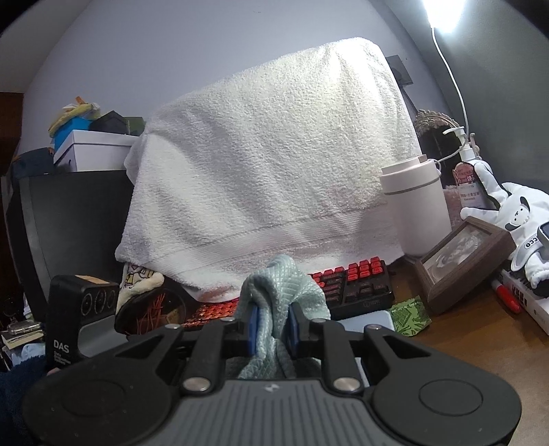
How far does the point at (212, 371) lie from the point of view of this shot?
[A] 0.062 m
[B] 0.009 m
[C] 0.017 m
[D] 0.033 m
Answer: A
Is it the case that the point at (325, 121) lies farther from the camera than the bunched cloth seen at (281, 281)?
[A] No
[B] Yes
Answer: B
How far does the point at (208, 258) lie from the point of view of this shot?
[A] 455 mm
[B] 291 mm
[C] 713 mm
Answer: A
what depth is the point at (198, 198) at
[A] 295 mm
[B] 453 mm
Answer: B
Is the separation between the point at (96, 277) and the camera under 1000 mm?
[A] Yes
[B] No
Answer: A
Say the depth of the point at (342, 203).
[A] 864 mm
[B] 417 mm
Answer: B
